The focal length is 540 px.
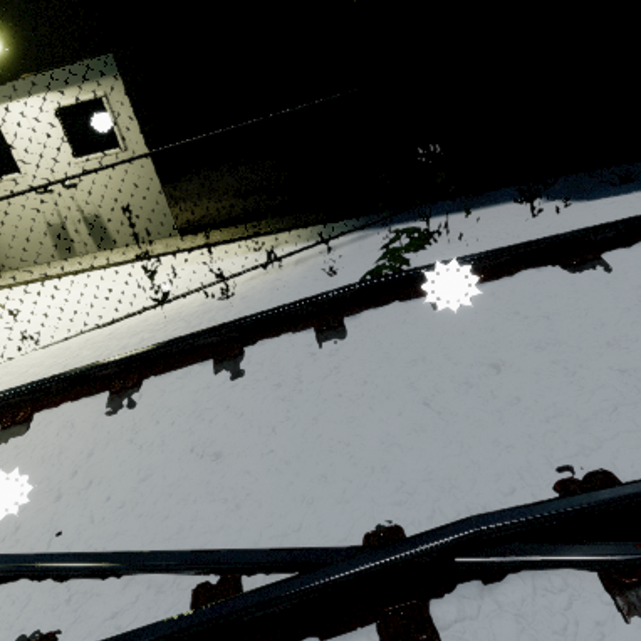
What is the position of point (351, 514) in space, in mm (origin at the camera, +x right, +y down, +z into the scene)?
(126, 770, 2285)

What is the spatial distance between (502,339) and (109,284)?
5.06 metres

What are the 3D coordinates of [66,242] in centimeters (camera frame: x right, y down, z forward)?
(-370, -117, 777)

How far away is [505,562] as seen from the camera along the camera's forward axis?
73.2 inches

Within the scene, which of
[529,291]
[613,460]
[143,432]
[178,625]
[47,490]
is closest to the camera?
[178,625]

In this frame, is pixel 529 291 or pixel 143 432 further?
pixel 529 291

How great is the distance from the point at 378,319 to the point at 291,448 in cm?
117

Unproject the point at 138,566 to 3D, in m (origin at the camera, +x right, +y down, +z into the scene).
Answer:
(-0.71, 0.95, 2.25)

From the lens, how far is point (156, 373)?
12.2 feet

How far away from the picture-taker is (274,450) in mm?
2792

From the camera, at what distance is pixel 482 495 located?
7.15 feet

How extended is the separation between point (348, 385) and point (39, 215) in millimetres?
6428

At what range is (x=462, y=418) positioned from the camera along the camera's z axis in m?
2.59

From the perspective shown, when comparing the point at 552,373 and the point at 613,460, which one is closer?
the point at 613,460

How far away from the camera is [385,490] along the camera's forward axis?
2.34 metres

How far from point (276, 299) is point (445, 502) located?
2.42 meters

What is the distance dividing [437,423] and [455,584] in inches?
32.3

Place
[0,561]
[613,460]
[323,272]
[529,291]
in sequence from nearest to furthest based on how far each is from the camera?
[613,460], [0,561], [529,291], [323,272]

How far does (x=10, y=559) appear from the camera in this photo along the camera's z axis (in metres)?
2.45

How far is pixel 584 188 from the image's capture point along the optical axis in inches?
215

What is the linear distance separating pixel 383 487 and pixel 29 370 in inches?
132

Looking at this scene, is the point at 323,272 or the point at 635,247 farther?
the point at 323,272

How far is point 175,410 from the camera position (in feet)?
10.8
